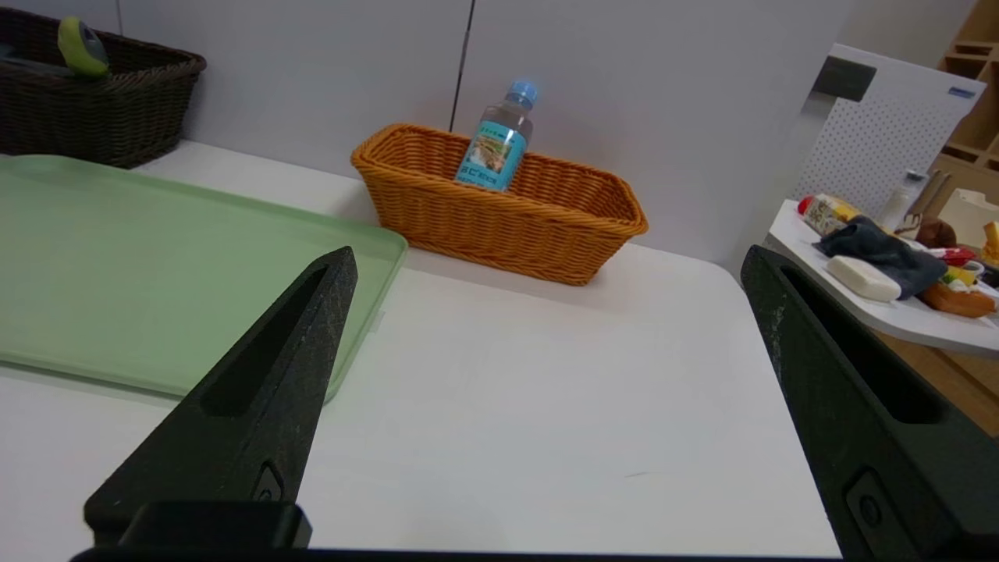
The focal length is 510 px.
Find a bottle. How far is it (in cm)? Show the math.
Location: (497, 147)
Edges: (479, 125), (526, 146)
Apparent span = √((526 − 479)² + (146 − 125)²) = 51 px
Real span ≈ 5.6 cm
Distance = focal length × real span / apparent span = 510 × 5.6 / 51 = 56.0 cm
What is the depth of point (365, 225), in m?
0.51
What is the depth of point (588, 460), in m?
0.32
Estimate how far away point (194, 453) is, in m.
0.07
